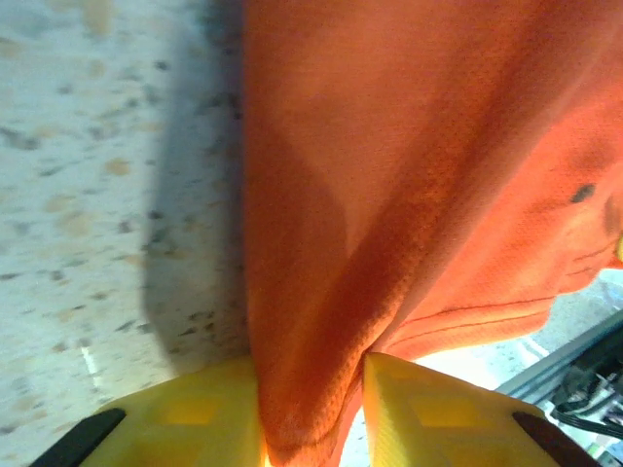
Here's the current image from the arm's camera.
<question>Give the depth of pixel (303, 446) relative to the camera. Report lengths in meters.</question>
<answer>Pixel (303, 446) is at a depth of 0.083 m.</answer>
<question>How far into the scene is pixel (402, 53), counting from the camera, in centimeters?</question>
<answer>Pixel (402, 53) lies at roughly 6.5 cm from the camera.</answer>
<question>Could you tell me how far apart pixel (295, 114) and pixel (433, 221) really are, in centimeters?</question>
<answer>The straight-line distance between pixel (295, 114) and pixel (433, 221) is 4.0 cm.</answer>
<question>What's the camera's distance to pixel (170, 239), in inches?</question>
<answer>The camera sees pixel (170, 239) at a depth of 2.5 in.</answer>
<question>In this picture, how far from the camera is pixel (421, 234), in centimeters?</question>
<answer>Pixel (421, 234) has a depth from the camera of 8.3 cm.</answer>
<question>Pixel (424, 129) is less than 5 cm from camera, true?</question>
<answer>no</answer>
